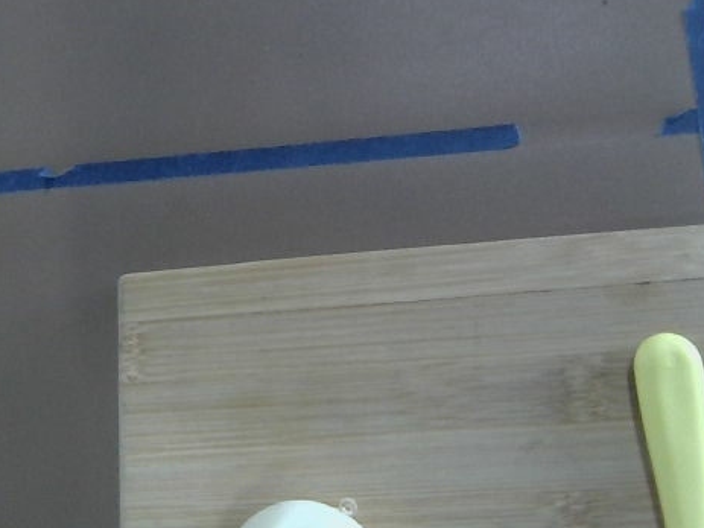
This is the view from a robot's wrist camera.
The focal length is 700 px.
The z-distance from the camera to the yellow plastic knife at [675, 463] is 23.6 centimetres.
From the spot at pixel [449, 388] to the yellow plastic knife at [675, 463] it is 7.7 centimetres.
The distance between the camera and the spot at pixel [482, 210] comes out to 27.6 centimetres.
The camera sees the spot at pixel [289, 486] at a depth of 25.6 centimetres.
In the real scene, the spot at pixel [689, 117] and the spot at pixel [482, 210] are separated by 8.6 centimetres, point to point.
